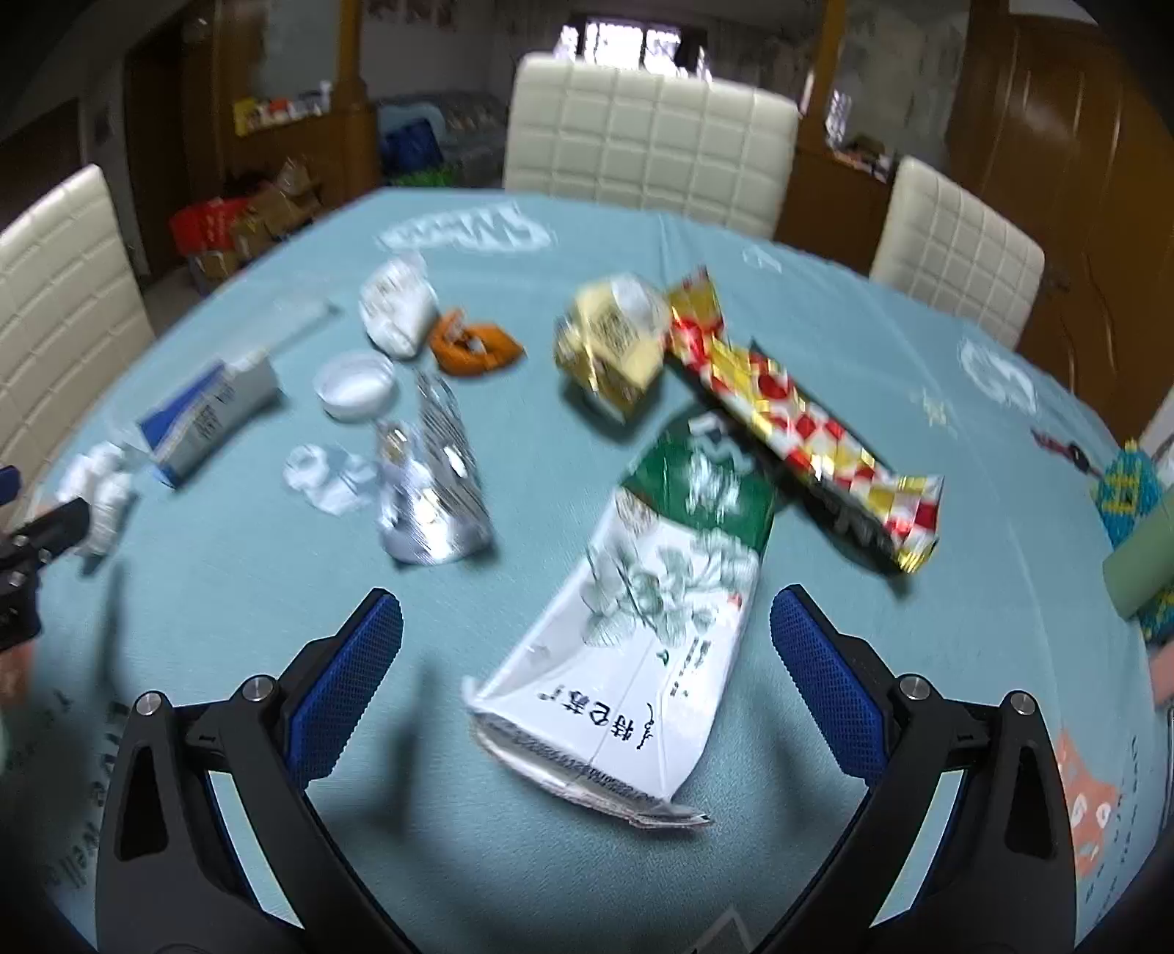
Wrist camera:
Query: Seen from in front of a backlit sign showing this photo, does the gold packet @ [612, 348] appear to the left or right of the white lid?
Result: right
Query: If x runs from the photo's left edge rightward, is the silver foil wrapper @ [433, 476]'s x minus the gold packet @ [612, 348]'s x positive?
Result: no
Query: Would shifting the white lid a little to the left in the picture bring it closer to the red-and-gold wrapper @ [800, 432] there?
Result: no
